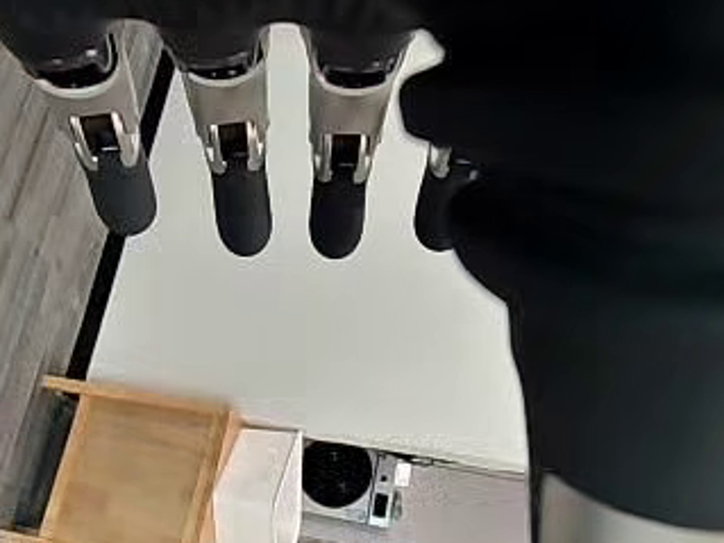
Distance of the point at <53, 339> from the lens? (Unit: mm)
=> 1319 millimetres.
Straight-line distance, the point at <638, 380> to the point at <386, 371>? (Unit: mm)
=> 1337 millimetres.
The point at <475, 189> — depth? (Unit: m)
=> 0.068 metres.
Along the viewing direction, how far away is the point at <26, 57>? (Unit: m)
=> 0.115 metres.
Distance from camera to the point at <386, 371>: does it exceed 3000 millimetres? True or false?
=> False.
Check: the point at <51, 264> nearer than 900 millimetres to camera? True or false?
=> False.
